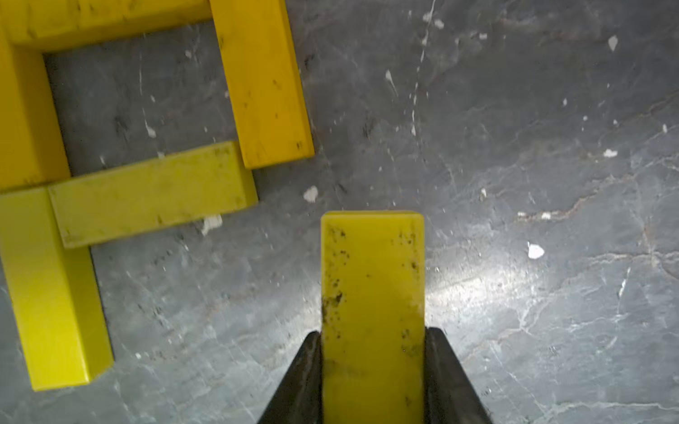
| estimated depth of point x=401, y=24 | 13.2 centimeters |
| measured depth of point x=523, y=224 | 13.8 centimeters |
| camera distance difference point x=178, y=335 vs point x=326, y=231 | 9.0 centimeters |
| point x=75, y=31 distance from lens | 14.2 centimeters |
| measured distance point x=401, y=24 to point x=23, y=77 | 17.4 centimeters |
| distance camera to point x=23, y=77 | 15.0 centimeters |
